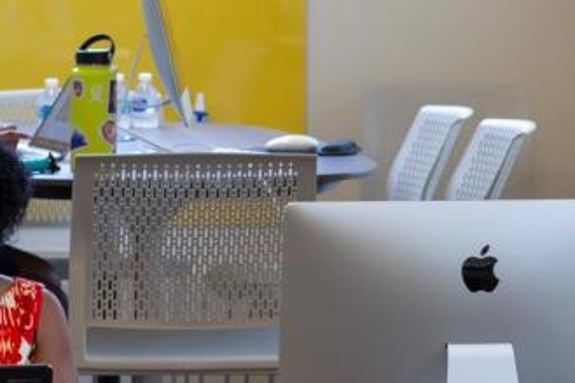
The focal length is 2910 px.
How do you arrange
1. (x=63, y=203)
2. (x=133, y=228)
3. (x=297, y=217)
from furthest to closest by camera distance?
(x=63, y=203)
(x=133, y=228)
(x=297, y=217)

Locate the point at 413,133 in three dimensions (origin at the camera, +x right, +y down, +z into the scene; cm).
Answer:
(34, -16, 784)

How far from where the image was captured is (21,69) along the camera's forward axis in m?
8.76

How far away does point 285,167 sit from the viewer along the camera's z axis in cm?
570

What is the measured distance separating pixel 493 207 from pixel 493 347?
0.18 metres

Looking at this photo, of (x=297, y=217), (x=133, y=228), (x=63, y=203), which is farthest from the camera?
(x=63, y=203)

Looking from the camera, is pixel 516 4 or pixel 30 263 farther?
pixel 516 4

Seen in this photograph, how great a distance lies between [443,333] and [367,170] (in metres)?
2.67

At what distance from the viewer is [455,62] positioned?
29.3 ft

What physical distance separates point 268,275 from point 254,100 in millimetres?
3096

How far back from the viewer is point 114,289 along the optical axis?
5724mm

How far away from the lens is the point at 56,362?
4.57 m

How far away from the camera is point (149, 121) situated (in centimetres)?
774

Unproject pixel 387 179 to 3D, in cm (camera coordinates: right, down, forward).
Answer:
(30, -4, 888)

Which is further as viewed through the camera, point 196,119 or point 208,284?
point 196,119

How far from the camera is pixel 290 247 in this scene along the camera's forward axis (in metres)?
3.79

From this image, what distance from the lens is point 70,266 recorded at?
18.6 ft

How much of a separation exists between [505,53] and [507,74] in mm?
65

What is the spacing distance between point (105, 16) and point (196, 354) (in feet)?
10.1

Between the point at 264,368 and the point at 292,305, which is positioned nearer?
the point at 292,305

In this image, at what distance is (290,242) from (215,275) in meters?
1.99

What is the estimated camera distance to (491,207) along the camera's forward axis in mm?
3785

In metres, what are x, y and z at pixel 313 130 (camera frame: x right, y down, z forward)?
(0.08, -0.19, 8.90)
